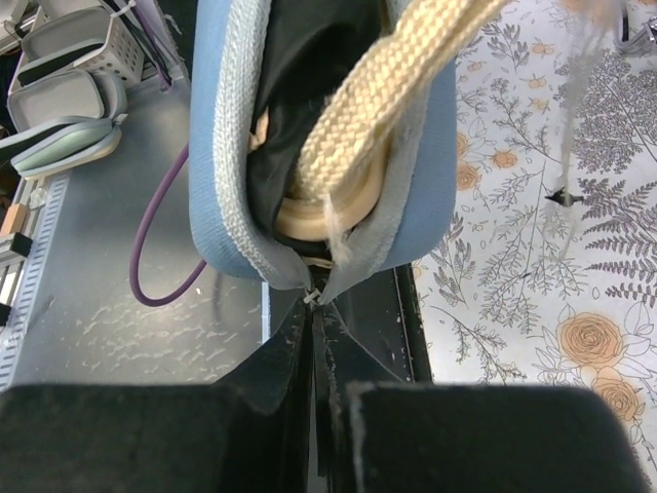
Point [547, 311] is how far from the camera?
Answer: 335 mm
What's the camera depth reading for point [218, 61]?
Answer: 72 mm
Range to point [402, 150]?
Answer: 74 mm
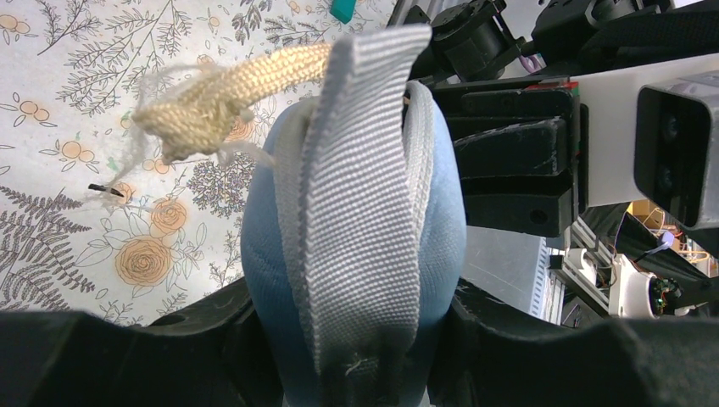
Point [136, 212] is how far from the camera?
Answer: 292 mm
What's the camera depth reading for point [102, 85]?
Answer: 285 mm
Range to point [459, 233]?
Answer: 76 mm
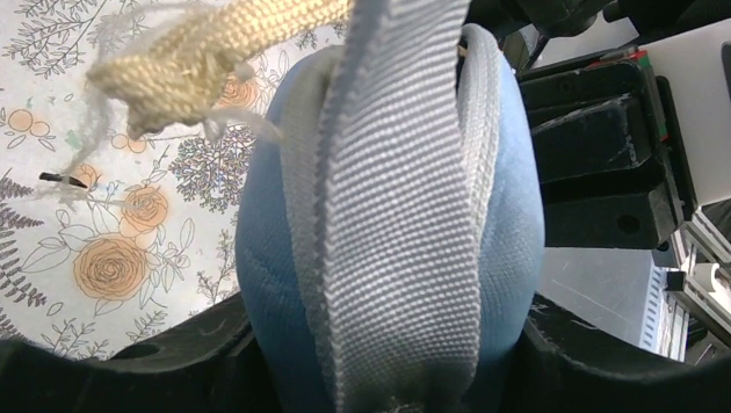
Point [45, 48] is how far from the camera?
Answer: 309 mm
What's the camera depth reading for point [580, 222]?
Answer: 166 mm
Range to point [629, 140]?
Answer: 146 mm
